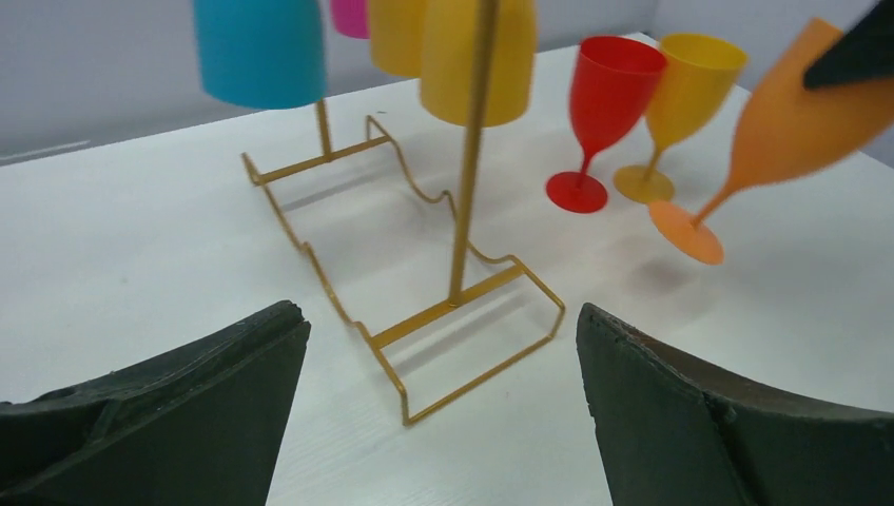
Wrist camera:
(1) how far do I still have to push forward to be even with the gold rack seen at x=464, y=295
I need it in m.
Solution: 0.132
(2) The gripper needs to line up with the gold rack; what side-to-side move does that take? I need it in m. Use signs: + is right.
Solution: 0.012
